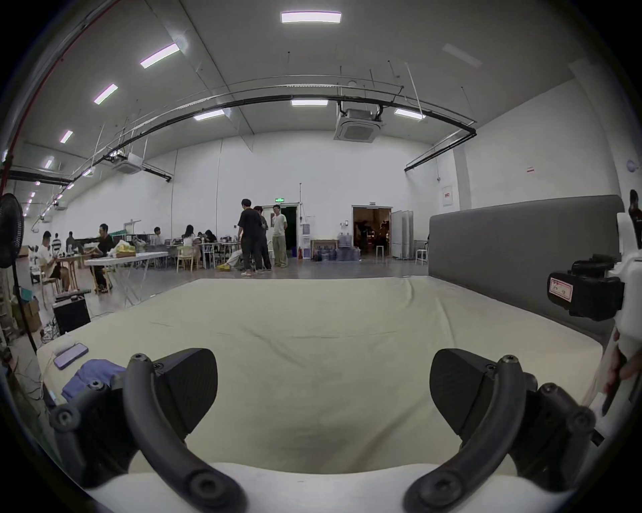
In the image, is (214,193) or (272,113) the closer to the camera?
(272,113)

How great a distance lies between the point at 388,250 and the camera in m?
7.732

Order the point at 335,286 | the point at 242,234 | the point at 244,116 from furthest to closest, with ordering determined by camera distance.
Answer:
the point at 244,116 > the point at 242,234 > the point at 335,286

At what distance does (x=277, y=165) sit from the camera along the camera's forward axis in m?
6.895

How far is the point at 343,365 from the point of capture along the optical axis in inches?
16.88

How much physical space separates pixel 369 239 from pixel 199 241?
20.963 ft

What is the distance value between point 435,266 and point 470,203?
24.290ft

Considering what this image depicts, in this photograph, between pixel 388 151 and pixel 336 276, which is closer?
pixel 336 276

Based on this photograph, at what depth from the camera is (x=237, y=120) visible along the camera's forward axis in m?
4.986

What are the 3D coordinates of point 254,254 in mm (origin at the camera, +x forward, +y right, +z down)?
(4397, -1604, -47)

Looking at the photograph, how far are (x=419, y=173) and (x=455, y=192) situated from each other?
1.817 meters

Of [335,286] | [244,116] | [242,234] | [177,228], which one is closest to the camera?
[335,286]

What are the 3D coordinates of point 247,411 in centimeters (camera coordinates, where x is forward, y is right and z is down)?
(26.6, -14.0, 29.6)

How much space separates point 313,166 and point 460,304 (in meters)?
7.361

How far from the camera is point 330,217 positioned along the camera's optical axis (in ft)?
23.554

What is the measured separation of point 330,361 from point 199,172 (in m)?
9.088

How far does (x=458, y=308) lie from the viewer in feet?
2.328

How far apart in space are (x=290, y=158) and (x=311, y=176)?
46.72 inches

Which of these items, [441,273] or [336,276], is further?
[336,276]

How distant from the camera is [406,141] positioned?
6970 mm

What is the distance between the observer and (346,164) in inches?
276.60

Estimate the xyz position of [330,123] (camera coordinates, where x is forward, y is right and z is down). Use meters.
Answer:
(6.317, 0.372, -5.257)

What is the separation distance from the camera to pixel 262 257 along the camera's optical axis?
4787mm
